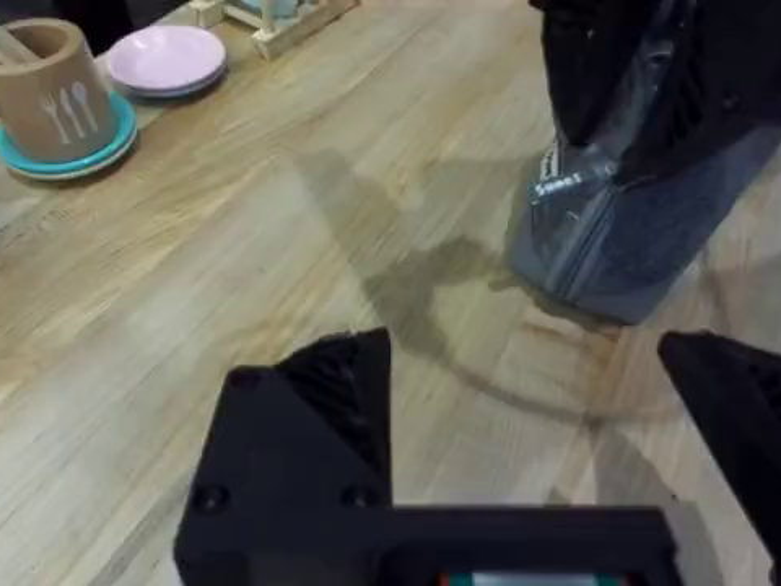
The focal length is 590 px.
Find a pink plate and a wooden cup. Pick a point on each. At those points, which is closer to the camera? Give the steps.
Pink plate: pixel (166, 56), depth: about 41.5 cm
Wooden cup: pixel (44, 95), depth: about 31.2 cm
Depths: 31.2 < 41.5
Closer to the camera: wooden cup
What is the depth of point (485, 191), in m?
0.357
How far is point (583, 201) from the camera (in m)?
0.262
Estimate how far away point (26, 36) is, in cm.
32.8
